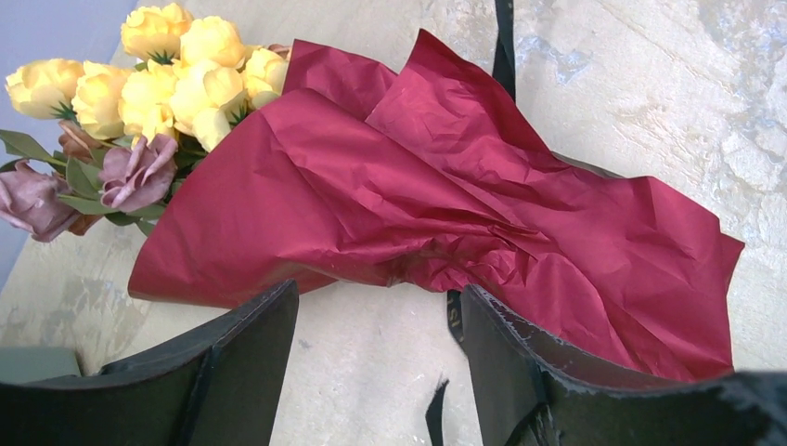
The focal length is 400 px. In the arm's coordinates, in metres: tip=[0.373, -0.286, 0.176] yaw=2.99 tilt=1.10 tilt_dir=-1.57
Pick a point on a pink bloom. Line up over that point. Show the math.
Pink bloom: pixel (33, 211)
Going straight down, the gripper lands at: (447, 306)
Offset right in the picture: about -0.256 m
Offset up in the picture: about 0.058 m
Picture right, in the arm's axes = (cos(yaw), sin(yaw)) = (cos(2.99), sin(2.99)) = (-0.989, 0.151)
Picture up, in the arm's axes = (-sin(yaw), cos(yaw)) = (-0.151, -0.989)
Move = offset right * picture right + offset up * picture up = -0.256 * (-0.989, 0.151) + 0.058 * (-0.151, -0.989) = (0.244, -0.096) m
Goal = tip + move = (0.373, -0.286) + (0.244, -0.096) = (0.617, -0.382) m
Length of the move = sqrt(0.244^2 + (-0.096)^2) = 0.262 m
Already lined up (within 0.02 m)? 0.262 >= 0.02, so no
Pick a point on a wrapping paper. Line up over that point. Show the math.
Wrapping paper: pixel (386, 181)
Going straight down, the gripper lands at: (447, 306)
Offset right in the picture: about -0.021 m
Offset up in the picture: about 0.069 m
Picture right, in the arm's axes = (cos(yaw), sin(yaw)) = (cos(2.99), sin(2.99)) = (-0.989, 0.151)
Picture up, in the arm's axes = (-sin(yaw), cos(yaw)) = (-0.151, -0.989)
Move = offset right * picture right + offset up * picture up = -0.021 * (-0.989, 0.151) + 0.069 * (-0.151, -0.989) = (0.010, -0.071) m
Goal = tip + move = (0.373, -0.286) + (0.010, -0.071) = (0.383, -0.357) m
Length of the move = sqrt(0.010^2 + (-0.071)^2) = 0.072 m
Already lined up (within 0.02 m)? 0.072 >= 0.02, so no
